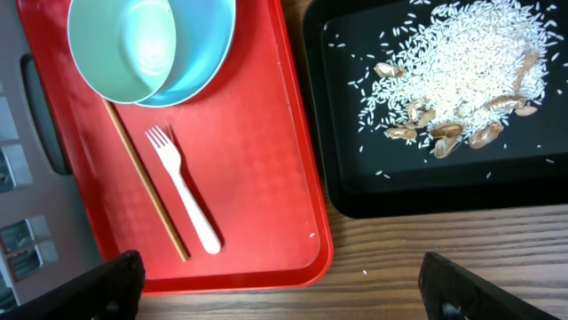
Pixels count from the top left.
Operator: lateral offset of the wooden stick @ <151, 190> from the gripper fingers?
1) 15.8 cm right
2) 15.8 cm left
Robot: 2) 15.8 cm left
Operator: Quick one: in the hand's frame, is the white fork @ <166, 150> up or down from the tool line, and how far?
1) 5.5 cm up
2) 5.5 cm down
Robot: 2) 5.5 cm down
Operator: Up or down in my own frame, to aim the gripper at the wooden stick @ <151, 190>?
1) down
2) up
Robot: 1) down
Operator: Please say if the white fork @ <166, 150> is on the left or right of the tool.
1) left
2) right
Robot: 1) left
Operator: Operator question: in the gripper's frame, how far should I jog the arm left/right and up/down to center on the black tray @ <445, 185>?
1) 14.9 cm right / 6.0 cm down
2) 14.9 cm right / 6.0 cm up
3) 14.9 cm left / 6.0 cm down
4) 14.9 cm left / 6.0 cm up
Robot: 1) 14.9 cm right / 6.0 cm down
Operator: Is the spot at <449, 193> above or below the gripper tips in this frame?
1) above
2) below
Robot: 1) above
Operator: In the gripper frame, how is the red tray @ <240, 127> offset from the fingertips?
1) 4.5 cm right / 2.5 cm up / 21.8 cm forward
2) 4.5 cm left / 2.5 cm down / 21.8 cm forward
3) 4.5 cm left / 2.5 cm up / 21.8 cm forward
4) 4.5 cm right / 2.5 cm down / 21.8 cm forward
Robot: 2) 4.5 cm left / 2.5 cm down / 21.8 cm forward
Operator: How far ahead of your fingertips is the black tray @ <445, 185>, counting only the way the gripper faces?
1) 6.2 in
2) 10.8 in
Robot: 1) 6.2 in
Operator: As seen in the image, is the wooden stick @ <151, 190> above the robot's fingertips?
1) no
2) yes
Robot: 2) yes
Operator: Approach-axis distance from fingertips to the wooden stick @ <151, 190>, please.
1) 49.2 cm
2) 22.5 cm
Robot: 2) 22.5 cm
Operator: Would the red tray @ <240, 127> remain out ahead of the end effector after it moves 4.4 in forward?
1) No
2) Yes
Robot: 2) Yes
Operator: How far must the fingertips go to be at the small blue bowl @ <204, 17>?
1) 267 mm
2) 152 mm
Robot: 1) 267 mm
